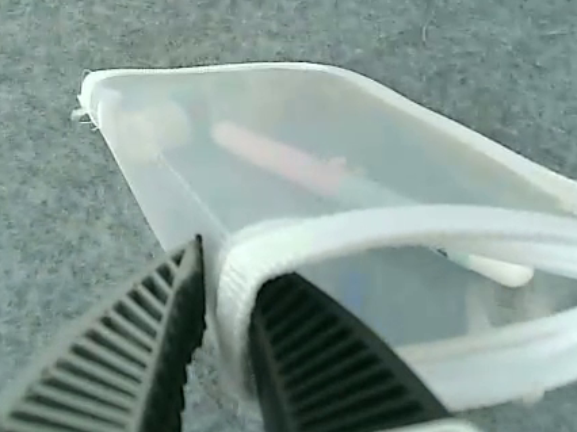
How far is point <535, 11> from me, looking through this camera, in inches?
12.9 in.

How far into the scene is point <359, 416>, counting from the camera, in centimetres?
8.7 cm.

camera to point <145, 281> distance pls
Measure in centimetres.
12.0 cm.

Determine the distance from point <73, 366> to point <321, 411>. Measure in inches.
1.5 in.

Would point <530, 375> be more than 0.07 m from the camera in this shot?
Yes.

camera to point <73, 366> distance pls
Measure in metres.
0.095 m.

